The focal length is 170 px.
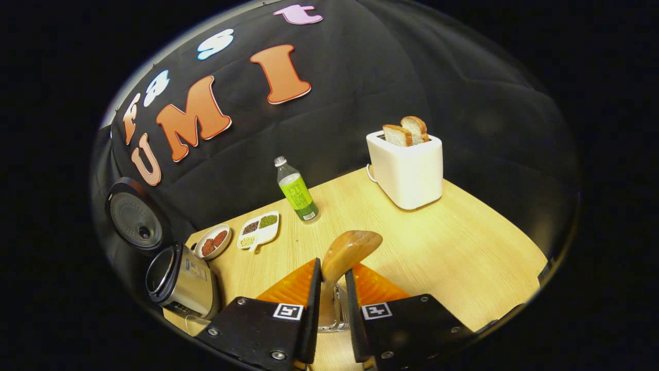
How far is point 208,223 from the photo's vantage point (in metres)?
0.688

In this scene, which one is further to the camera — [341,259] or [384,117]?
[384,117]

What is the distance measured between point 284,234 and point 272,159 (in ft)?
1.083

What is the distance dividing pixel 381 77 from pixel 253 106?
1.679ft

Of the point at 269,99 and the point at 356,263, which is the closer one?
the point at 356,263

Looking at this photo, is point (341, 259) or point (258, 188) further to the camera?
point (258, 188)

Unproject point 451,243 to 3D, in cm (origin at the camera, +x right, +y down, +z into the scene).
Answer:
(22.4, 11.4, 22.6)

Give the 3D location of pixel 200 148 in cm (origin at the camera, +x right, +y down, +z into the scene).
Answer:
(-54.0, -19.3, 50.5)

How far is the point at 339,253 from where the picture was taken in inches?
4.44

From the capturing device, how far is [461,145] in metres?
0.492

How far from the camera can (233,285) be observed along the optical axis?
0.980 feet

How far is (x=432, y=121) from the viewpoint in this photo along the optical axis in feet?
1.858

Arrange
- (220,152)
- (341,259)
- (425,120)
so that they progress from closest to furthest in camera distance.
(341,259) < (220,152) < (425,120)

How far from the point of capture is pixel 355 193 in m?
0.511

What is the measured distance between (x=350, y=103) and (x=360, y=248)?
599mm

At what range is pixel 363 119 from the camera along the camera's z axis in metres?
0.577

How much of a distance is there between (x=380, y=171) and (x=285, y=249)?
0.334 metres

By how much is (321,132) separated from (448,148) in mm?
547

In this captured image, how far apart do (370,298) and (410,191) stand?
0.942 feet

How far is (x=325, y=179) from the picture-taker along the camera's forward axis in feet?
2.216

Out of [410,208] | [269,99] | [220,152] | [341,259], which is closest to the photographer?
[341,259]

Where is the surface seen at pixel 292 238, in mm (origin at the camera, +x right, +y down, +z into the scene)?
(-100, 149, 415)

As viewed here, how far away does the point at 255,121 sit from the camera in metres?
0.515
